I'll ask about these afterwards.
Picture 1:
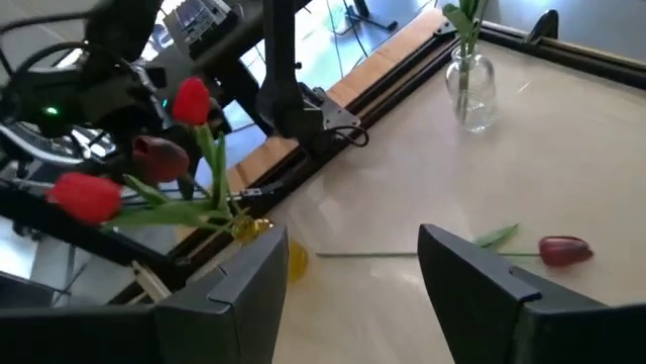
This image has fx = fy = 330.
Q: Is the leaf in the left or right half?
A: right
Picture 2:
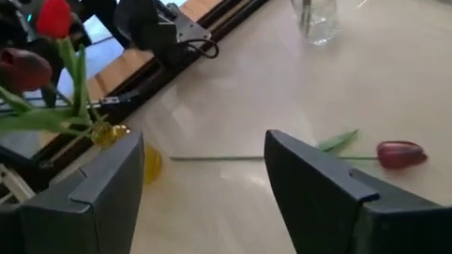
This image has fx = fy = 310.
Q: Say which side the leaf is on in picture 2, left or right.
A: right
